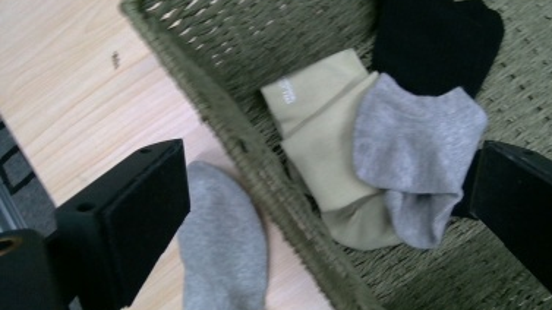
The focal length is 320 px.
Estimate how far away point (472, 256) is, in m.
0.231
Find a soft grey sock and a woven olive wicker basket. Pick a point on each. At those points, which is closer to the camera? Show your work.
Soft grey sock: pixel (223, 246), depth ≈ 24.1 cm
Woven olive wicker basket: pixel (233, 31), depth ≈ 21.0 cm
Compare the depths: 21.0 < 24.1
Closer: woven olive wicker basket
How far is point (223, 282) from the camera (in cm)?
23.9
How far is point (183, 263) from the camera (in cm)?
25.0
